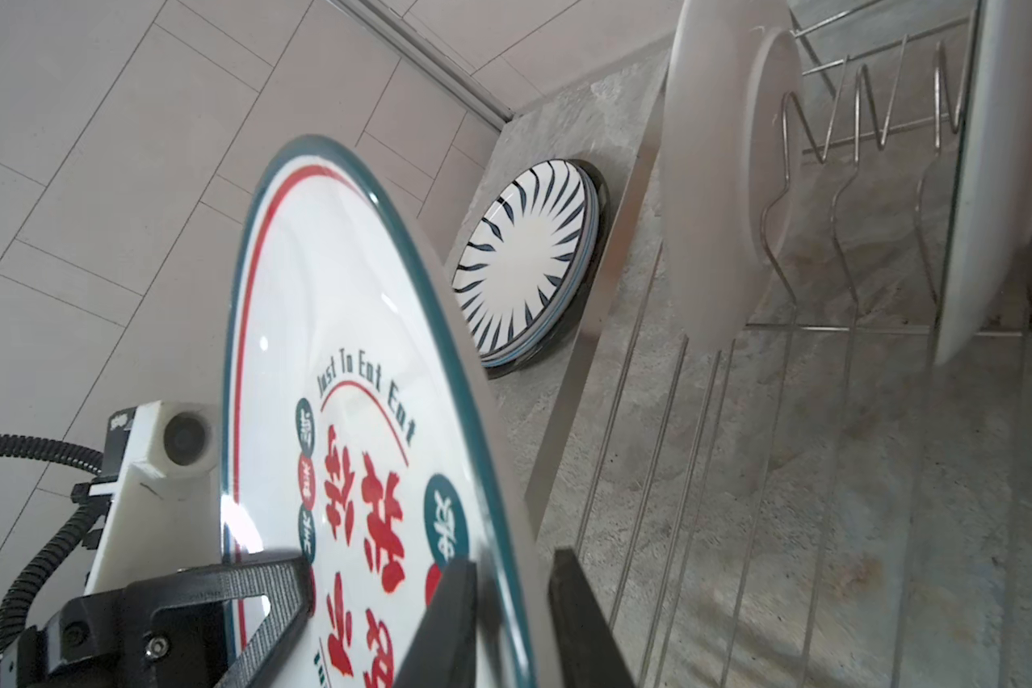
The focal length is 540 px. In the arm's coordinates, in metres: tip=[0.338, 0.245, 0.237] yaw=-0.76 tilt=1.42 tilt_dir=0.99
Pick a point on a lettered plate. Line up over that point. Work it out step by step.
Lettered plate: at (362, 446)
Going straight down, the gripper lands: below the image
Gap right in the image ≈ -0.038 m
Gap up in the image ≈ 0.041 m
Image right, in the arm's axes = (cos(yaw), sin(yaw)) = (cos(-0.76), sin(-0.76)) = (0.725, -0.689)
Image up, in the arm's axes = (-sin(yaw), cos(yaw)) = (0.689, 0.725)
Move = gap right × image right + gap up × image up = -0.038 × (0.725, -0.689) + 0.041 × (0.689, 0.725) = (0.001, 0.056) m
Target = tip + move = (0.338, 0.245) + (0.001, 0.056) = (0.339, 0.301) m
Length of the move = √(0.001² + 0.056²) = 0.056 m
Lined up already (within 0.02 m)? 0.056 ≥ 0.02, so no
